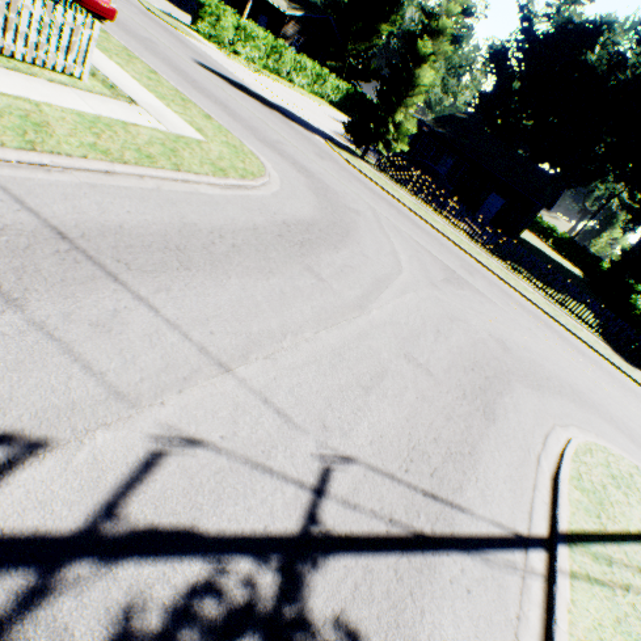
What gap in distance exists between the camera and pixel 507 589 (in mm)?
4482

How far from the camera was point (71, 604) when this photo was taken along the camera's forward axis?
2653 mm

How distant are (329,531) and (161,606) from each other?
1578 millimetres

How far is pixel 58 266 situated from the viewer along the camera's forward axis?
4.91 metres

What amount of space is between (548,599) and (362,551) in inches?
99.8

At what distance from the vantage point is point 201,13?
27.5 m

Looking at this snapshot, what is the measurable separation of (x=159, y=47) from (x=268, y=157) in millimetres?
9375

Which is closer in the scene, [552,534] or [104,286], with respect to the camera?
[104,286]

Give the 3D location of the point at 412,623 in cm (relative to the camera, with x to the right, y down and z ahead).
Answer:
(82, 267, 363)

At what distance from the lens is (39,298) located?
14.5 feet

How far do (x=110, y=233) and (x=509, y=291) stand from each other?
15596 millimetres

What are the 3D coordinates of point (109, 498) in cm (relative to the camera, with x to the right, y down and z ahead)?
(-157, 134, 324)

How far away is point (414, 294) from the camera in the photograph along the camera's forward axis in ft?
34.4

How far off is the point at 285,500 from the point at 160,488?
1.13 metres

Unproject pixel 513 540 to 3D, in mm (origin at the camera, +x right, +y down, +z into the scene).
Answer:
(2451, 2789, 5146)

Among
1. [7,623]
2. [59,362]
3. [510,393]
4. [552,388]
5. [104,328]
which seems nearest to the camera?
[7,623]

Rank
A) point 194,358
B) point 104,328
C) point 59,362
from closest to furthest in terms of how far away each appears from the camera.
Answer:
point 59,362
point 104,328
point 194,358

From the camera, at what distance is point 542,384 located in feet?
33.3

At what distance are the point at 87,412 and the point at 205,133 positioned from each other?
988 cm

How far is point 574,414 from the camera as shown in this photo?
970 centimetres

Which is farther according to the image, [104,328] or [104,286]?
[104,286]

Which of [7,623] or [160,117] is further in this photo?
[160,117]

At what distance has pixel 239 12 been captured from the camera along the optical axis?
42759mm
